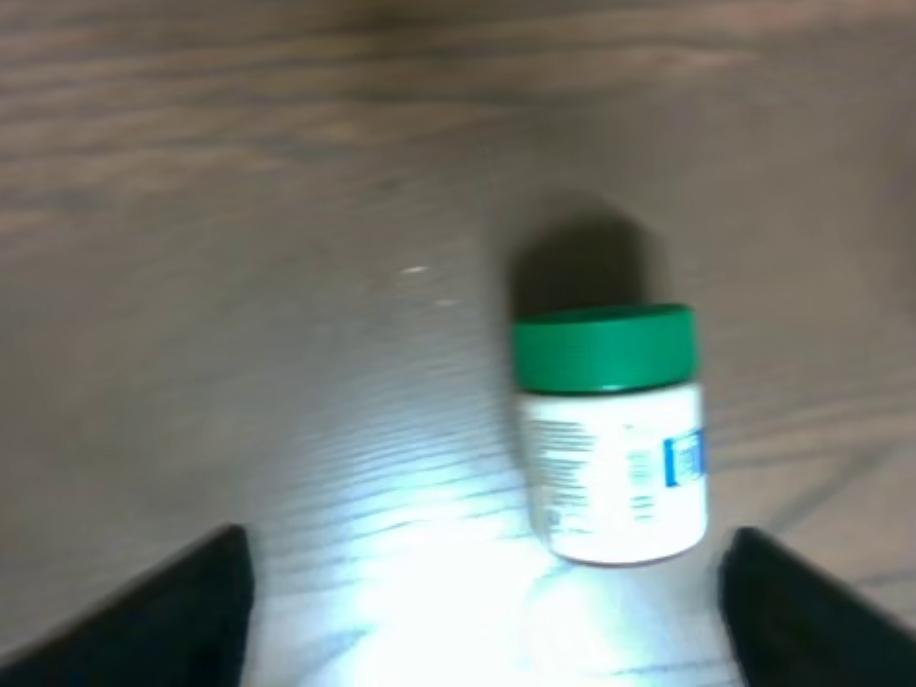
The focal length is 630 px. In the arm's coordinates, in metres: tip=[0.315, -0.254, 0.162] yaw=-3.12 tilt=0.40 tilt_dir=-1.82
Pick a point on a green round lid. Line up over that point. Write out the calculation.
Green round lid: pixel (598, 349)
Where the gripper would land: (434, 390)
Offset right in the picture ≈ 0.050 m
Offset up in the picture ≈ 0.023 m
Picture right, in the arm's axes = (cos(yaw), sin(yaw)) = (cos(-3.12), sin(-3.12)) = (-1.000, -0.022)
Picture up, in the arm's axes = (-sin(yaw), cos(yaw)) = (0.022, -1.000)
Move = offset right × picture right + offset up × picture up = 0.050 × (-1.000, -0.022) + 0.023 × (0.022, -1.000) = (-0.049, -0.024) m
Goal = tip + move = (0.315, -0.254) + (-0.049, -0.024) = (0.266, -0.278) m
Length of the move = √((-0.049)² + (-0.024)²) = 0.055 m
Lined up already (within 0.02 m)? 0.055 ≥ 0.02, so no
